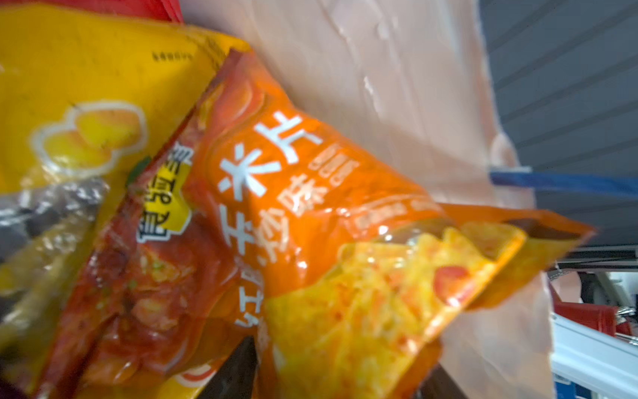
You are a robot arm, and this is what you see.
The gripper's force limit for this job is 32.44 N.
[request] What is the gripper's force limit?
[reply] The gripper's force limit is 32.44 N.
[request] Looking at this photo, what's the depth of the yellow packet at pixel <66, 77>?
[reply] 0.091 metres
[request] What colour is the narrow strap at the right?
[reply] The narrow strap is blue.
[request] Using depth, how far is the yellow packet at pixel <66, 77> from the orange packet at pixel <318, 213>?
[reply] 0.099 metres
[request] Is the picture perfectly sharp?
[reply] No, it's somewhat blurry
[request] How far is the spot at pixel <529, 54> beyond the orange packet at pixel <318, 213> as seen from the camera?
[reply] 0.244 metres
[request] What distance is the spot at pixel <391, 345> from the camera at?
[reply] 0.059 metres
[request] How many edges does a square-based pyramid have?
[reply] Eight edges
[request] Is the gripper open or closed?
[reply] Partly open, around a packet
